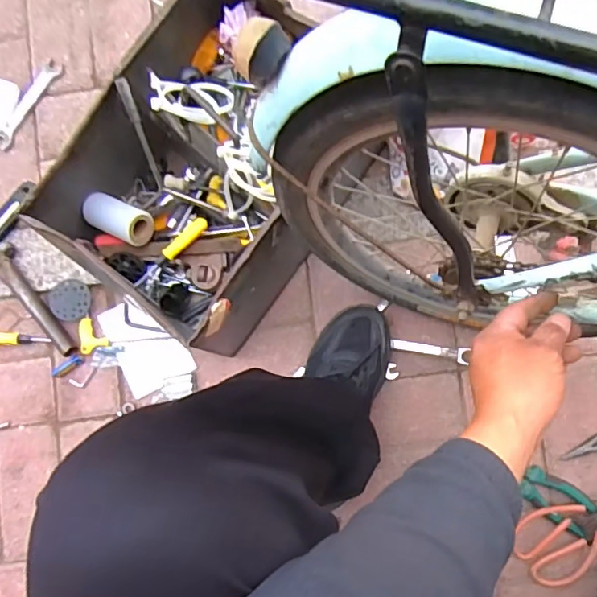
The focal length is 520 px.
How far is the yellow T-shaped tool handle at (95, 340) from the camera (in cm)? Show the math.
Edges: (88, 317), (88, 355)
Real span ≈ 5.8 cm
Apparent span = 355 - 317 = 38 px
Distance from the camera = focal length * real span / apparent span = 520 * 5.8 / 38 = 79.4 cm
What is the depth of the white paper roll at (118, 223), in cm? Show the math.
Edges: (82, 203), (153, 236)
Real span ≈ 10.7 cm
Apparent span = sqrt((153 - 82)^2 + (236 - 203)^2) = 78 px
Distance from the camera = focal length * real span / apparent span = 520 * 10.7 / 78 = 71.3 cm
